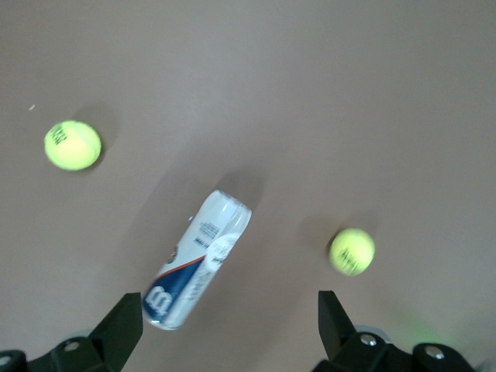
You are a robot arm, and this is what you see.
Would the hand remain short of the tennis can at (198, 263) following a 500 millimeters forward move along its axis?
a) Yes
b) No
b)
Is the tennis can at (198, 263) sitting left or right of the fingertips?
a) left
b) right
a)
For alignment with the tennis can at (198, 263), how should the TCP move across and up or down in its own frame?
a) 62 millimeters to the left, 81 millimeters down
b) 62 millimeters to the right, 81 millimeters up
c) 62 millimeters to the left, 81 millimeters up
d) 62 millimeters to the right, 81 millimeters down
a)
